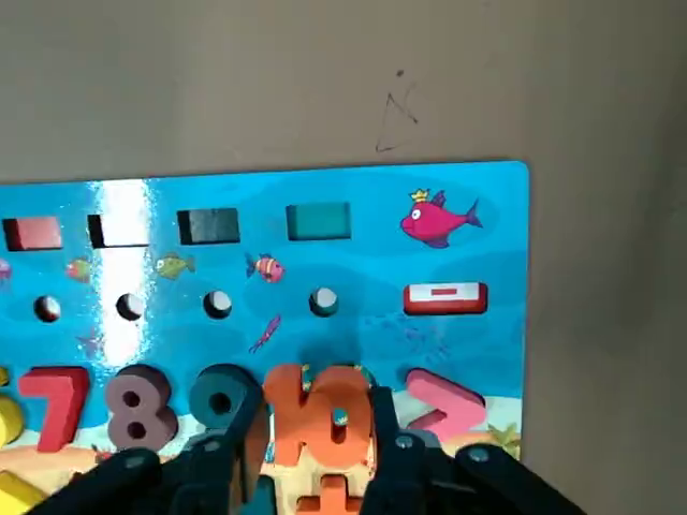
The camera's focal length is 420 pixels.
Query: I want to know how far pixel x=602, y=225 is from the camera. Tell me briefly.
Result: The camera sees pixel x=602, y=225 at a depth of 160 millimeters.
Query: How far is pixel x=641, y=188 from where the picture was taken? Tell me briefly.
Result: Along the camera's viewing axis, pixel x=641, y=188 is 157 millimeters out.
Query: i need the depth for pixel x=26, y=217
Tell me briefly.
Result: Pixel x=26, y=217 lies at roughly 170 millimeters from the camera.
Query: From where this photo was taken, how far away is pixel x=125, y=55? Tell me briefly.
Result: In this image, the depth of pixel x=125, y=55 is roughly 160 millimeters.
